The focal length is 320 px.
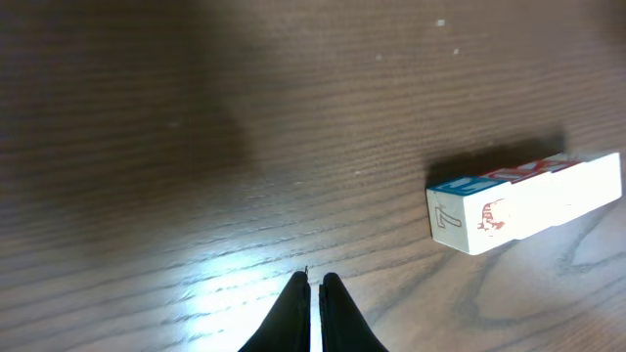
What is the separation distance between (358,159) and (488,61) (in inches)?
4.05

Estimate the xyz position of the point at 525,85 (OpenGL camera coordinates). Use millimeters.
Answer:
(132, 57, -197)

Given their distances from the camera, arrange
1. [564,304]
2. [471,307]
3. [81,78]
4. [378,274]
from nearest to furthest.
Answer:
[81,78], [378,274], [471,307], [564,304]

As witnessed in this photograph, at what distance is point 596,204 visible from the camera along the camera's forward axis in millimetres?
184

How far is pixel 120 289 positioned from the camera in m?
0.124

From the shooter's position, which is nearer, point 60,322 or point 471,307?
point 60,322

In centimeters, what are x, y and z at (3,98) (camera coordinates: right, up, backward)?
(-10.6, 2.7, -10.7)

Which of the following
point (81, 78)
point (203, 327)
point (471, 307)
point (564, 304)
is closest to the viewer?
point (81, 78)

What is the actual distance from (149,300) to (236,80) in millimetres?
98

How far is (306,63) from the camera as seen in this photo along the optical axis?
0.475 ft

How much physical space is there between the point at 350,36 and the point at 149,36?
0.287ft

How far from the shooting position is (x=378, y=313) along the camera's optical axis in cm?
17.0

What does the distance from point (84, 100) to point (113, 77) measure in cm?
1.3

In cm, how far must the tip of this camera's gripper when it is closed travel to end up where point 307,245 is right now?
5.7

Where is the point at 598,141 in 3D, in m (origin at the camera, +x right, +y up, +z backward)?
(0.206, 0.026, -0.229)

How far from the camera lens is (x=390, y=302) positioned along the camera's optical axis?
173 millimetres

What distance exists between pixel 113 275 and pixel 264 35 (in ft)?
0.379

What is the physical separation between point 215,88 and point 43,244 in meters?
0.086

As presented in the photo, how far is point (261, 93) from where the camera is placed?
0.454 feet

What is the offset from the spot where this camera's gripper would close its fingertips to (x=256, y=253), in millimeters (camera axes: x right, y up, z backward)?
(-25, -1, -48)

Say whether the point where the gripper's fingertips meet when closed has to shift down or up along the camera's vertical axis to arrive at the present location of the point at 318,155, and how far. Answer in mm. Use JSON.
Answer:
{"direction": "up", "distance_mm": 43}

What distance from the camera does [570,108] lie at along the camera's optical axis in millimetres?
215

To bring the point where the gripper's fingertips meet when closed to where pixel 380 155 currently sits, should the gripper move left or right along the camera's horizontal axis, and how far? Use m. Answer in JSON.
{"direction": "right", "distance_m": 0.034}

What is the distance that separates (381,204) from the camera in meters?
0.165

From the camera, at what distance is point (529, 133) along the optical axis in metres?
0.202

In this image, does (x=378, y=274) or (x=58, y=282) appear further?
(x=378, y=274)
